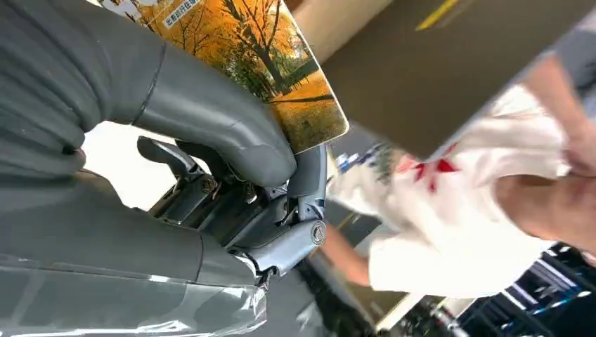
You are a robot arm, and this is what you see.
[request] distance camera pixel (365, 26)
(in cm) Number only.
[reply] 43.1
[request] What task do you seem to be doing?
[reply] I seem to be gripping and handling a flat card with an autumn scene on it.
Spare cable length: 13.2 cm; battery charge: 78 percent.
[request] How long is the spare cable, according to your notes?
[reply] The spare cable is 13.2 cm long.
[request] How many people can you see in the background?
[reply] One person
[request] Say which is more distant from the camera: the spot @ (450, 70) or pixel (293, 202).
[reply] spot @ (450, 70)
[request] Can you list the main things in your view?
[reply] Dark grey gripper fingers, a card with autumn trees, a brown panel, clear plastic or tape, a person in a white top
